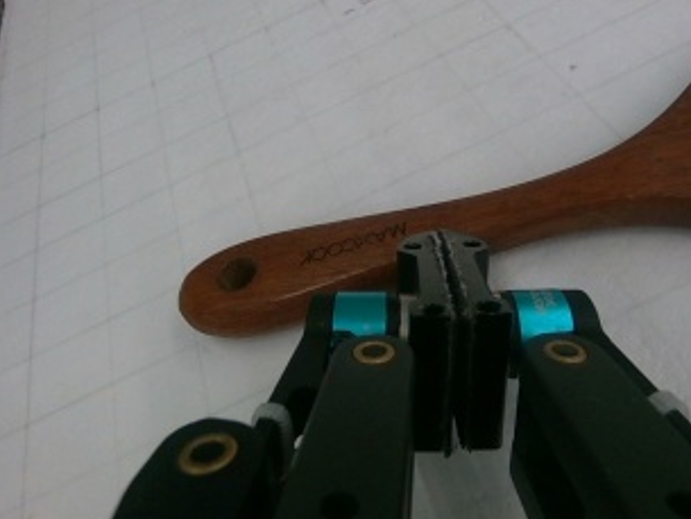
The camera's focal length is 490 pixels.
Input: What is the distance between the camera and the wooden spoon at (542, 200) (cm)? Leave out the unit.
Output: 10.6
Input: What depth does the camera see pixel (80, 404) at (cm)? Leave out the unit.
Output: 12.9
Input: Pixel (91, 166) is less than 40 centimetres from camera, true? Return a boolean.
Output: True
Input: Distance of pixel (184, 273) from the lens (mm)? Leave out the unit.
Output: 140
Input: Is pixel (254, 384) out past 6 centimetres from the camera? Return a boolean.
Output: True
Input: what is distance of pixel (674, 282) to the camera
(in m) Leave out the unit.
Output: 0.096
